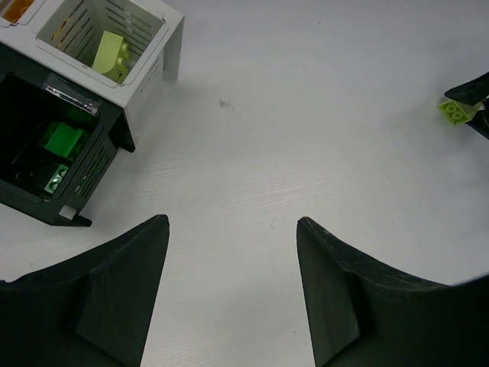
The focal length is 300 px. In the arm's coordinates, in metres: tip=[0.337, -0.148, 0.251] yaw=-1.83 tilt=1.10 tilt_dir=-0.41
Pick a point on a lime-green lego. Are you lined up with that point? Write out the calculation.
Lime-green lego: at (112, 53)
Where the gripper would land if lowered vertically: (185, 236)
Gap right in the picture ≈ -0.088 m
Gap up in the picture ≈ 0.176 m
Picture right, in the arm's axes = (cos(yaw), sin(yaw)) = (cos(-1.83), sin(-1.83)) = (-0.256, -0.967)
Picture up, in the arm's axes = (-sin(yaw), cos(yaw)) = (0.967, -0.256)
Move = gap right · picture right + gap up · picture up = -0.088 · (-0.256, -0.967) + 0.176 · (0.967, -0.256) = (0.193, 0.040) m
Goal = tip + move = (0.337, -0.148) + (0.193, 0.040) = (0.530, -0.108) m
Length of the move = √(0.193² + 0.040²) = 0.197 m
Lined up (within 0.02 m)? 0.197 ≥ 0.02, so no
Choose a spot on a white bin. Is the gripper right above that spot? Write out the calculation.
White bin: at (62, 37)
Where the gripper would land if lowered vertically: (185, 236)
Gap right in the picture ≈ -0.126 m
Gap up in the picture ≈ 0.168 m
Picture right, in the arm's axes = (cos(yaw), sin(yaw)) = (cos(-1.83), sin(-1.83)) = (-0.256, -0.967)
Picture up, in the arm's axes = (-sin(yaw), cos(yaw)) = (0.967, -0.256)
Move = gap right · picture right + gap up · picture up = -0.126 · (-0.256, -0.967) + 0.168 · (0.967, -0.256) = (0.195, 0.079) m
Goal = tip + move = (0.337, -0.148) + (0.195, 0.079) = (0.532, -0.069) m
Length of the move = √(0.195² + 0.079²) = 0.210 m
Lined up (within 0.02 m)? 0.210 ≥ 0.02, so no
